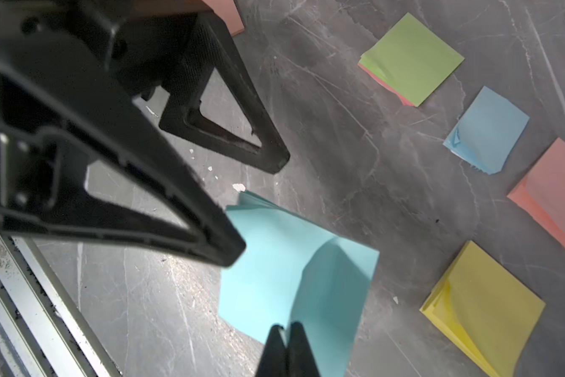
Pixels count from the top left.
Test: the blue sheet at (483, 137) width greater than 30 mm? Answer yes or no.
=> yes
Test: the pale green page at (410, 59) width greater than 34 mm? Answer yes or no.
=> yes
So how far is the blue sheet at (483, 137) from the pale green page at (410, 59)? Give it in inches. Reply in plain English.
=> The direct distance between the blue sheet at (483, 137) and the pale green page at (410, 59) works out to 3.9 in.
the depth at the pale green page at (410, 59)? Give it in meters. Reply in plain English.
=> Seen from the camera, the pale green page at (410, 59) lies at a depth of 0.290 m.
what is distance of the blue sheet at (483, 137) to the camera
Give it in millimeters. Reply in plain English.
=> The blue sheet at (483, 137) has a depth from the camera of 266 mm.
